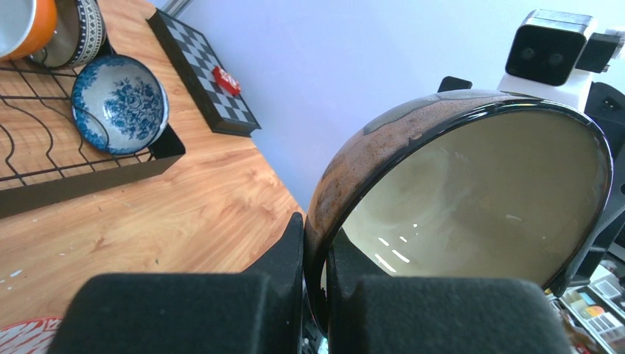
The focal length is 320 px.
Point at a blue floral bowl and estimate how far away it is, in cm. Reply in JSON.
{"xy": [118, 92], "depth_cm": 41.5}
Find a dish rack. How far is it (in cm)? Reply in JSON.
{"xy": [55, 169], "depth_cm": 31.9}
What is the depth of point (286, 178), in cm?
86.5
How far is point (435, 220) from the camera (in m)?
0.170
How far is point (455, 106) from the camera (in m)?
0.098
